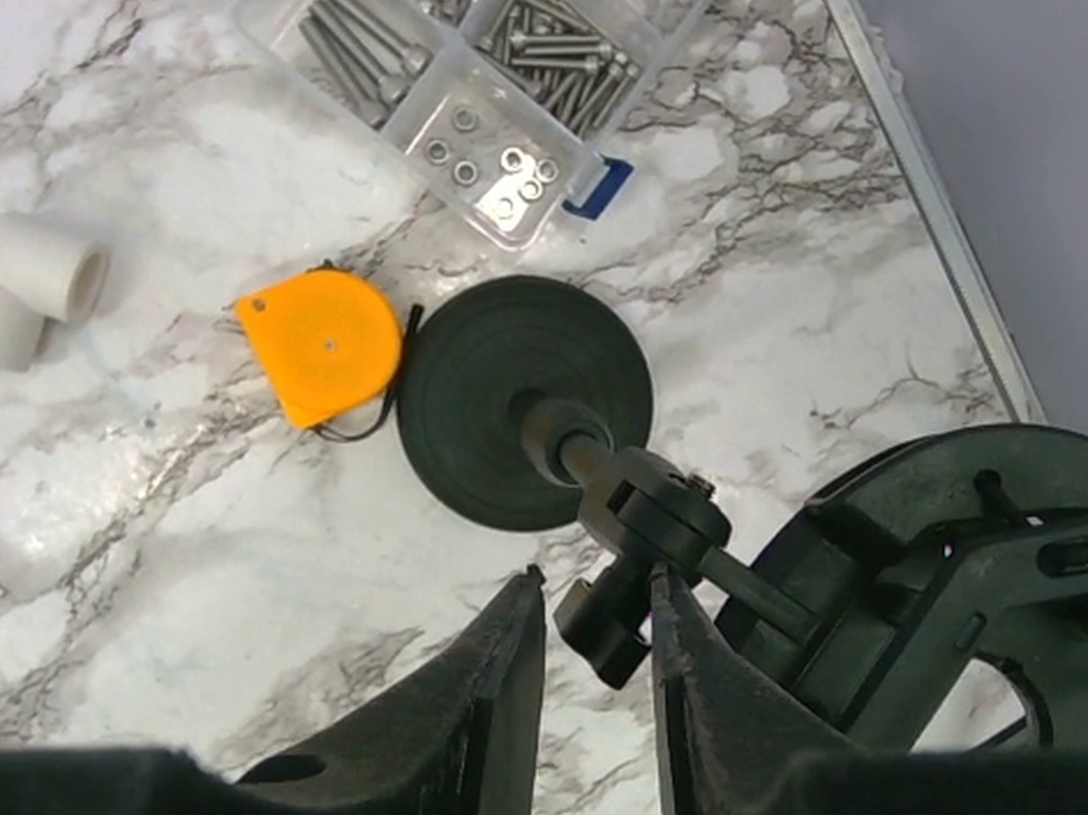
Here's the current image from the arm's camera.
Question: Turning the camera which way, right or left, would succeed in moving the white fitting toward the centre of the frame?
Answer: left

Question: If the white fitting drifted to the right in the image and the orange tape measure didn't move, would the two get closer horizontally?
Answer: yes

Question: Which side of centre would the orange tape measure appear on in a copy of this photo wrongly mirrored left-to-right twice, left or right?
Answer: left

